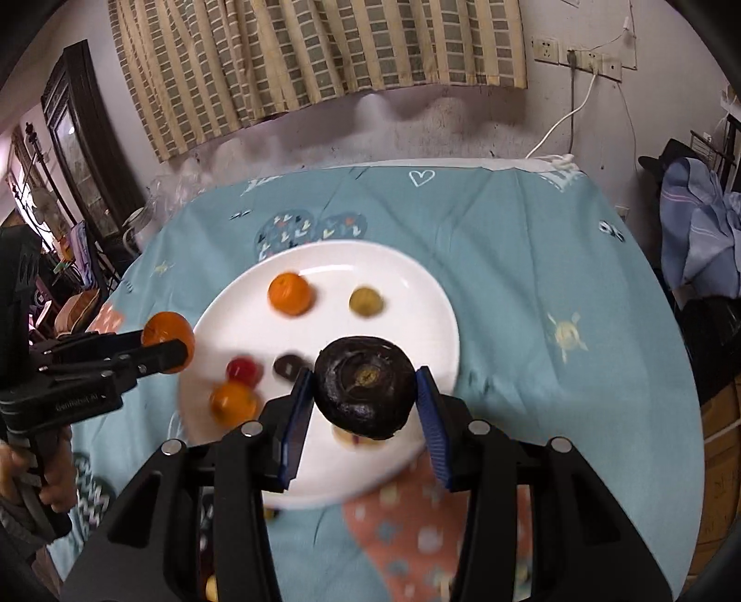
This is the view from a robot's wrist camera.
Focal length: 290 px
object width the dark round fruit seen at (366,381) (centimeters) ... 4
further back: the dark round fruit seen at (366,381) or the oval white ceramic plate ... oval white ceramic plate
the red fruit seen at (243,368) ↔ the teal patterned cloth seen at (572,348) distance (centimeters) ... 28
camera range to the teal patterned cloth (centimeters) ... 19
